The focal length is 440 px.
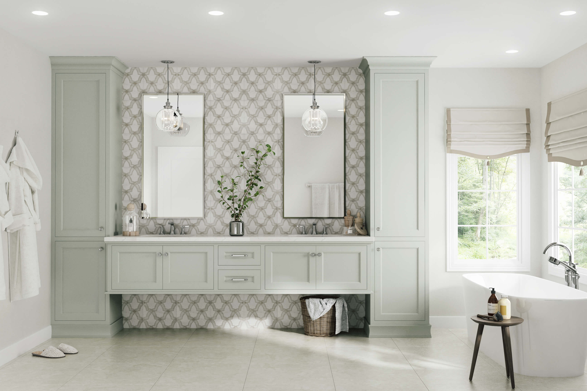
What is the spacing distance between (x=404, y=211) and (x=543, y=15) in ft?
6.27

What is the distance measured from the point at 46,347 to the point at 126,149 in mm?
1940

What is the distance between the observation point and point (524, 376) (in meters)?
3.16

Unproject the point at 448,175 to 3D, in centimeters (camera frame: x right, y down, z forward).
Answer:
(157, -20, 450)

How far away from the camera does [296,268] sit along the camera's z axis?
4.09 m

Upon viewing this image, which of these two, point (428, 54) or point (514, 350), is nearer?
point (514, 350)

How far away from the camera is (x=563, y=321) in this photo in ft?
9.80

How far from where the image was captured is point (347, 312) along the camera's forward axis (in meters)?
4.36

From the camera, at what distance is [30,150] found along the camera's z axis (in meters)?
3.80

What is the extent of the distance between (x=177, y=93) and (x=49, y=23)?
53.9 inches

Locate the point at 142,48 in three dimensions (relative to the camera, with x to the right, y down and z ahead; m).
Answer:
(-1.32, -1.29, 3.88)

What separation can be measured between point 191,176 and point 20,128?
1.51m

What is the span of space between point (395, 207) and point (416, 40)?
58.8 inches

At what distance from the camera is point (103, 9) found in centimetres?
306

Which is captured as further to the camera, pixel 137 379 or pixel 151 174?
pixel 151 174

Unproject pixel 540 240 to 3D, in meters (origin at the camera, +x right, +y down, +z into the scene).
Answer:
(2.50, 0.46, 4.50)

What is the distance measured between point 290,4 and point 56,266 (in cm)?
313

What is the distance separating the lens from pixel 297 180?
14.7ft

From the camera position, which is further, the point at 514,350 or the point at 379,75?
the point at 379,75

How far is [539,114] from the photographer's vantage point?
14.8 ft

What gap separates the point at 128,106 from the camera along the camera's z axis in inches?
176
